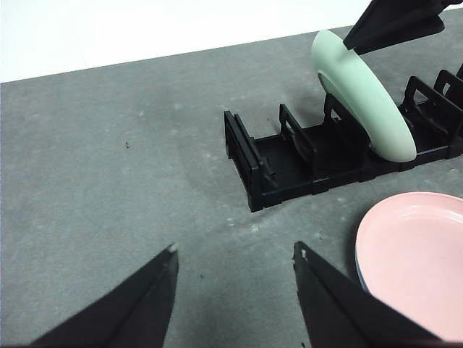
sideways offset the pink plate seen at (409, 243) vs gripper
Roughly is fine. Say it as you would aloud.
one hundred ninety-three millimetres right
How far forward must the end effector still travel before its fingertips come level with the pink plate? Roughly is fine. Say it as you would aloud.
two hundred eighteen millimetres
